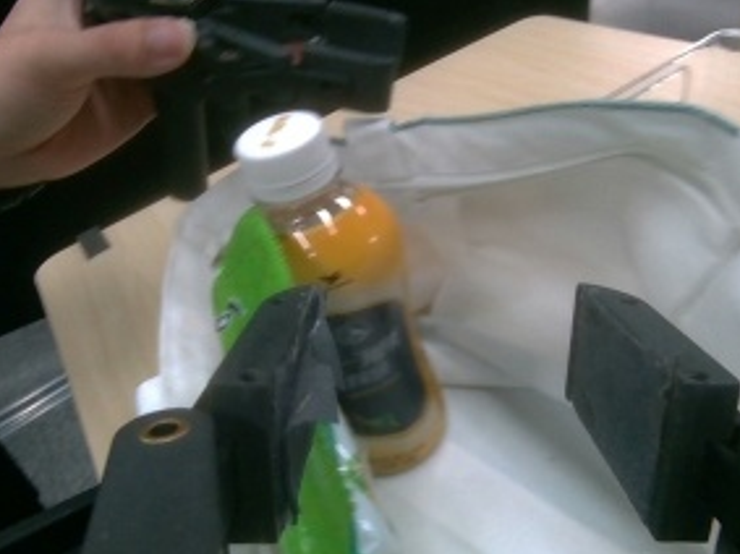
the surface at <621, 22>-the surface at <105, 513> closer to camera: surface at <105, 513>
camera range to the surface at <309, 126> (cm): 18.2
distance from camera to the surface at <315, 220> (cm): 18.8
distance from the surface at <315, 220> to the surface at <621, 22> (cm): 231.6
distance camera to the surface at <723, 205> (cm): 17.1
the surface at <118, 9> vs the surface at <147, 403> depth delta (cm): 5.0
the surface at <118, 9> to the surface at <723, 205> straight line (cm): 23.9
